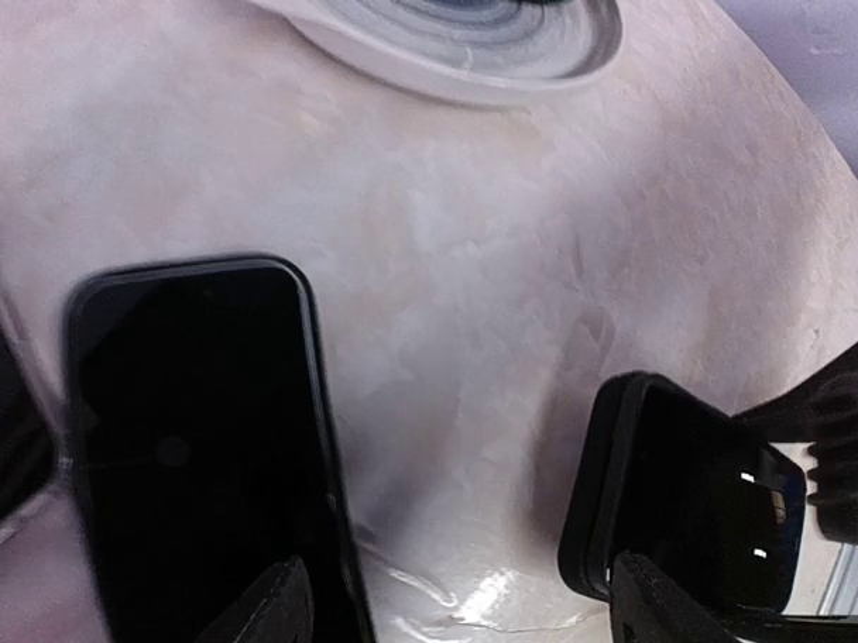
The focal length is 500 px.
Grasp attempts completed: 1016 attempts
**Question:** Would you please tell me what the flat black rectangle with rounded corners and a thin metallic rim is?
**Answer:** It looks like a smartphone lying face up with its screen off.

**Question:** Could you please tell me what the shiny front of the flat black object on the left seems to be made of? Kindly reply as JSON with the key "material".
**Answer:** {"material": "glass"}

**Question:** Self-check: in my camera frame, up or down to aim at the white saucer near x=464, y=50?
**Answer:** Up

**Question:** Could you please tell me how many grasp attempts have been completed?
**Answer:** 1016 attempts

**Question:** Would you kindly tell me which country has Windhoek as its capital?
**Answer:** Windhoek is the capital of Namibia.

**Question:** How far does the hand need to go straight ahead to be even with the spot near x=662, y=485? A rough figure will do.
**Answer:** 44 millimeters

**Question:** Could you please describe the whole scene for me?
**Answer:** A black smartphone lies on a pale, mottled surface, with part of a round whitish dish at the top of the view. On the right is a glossy black, box-like object with rounded corners, close to the dark gripper fingers. Another dark object is partly visible at the left edge.

